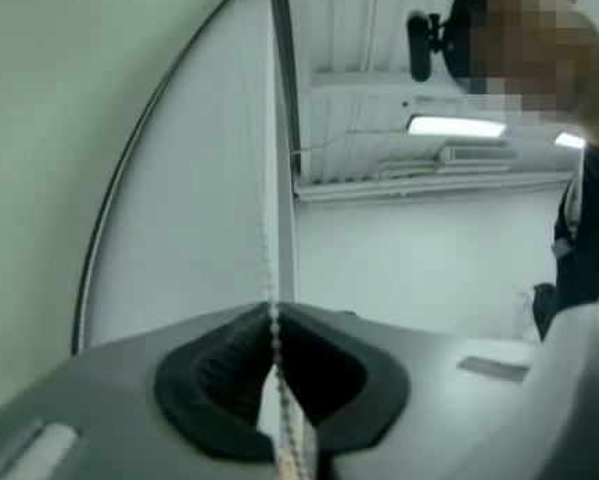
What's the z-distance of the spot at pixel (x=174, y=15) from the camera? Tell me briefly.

Around 19 cm.

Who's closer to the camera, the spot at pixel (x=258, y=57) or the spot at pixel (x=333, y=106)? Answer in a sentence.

The spot at pixel (x=258, y=57) is in front.

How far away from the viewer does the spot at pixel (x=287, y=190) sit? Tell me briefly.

107 cm, roughly.

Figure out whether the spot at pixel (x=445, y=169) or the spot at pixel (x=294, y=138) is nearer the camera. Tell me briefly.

Looks like the spot at pixel (x=294, y=138).

